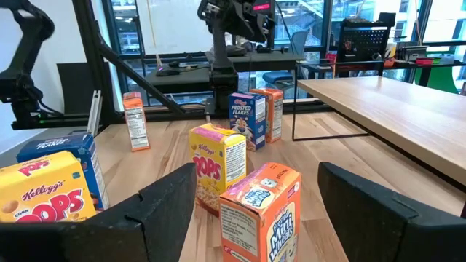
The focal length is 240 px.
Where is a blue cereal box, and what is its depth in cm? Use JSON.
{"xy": [246, 102], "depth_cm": 49.9}
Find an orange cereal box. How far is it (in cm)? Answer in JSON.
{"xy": [44, 191], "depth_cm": 23.8}
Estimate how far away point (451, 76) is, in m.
2.75
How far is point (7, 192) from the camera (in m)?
0.22
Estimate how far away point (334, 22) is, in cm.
350.6
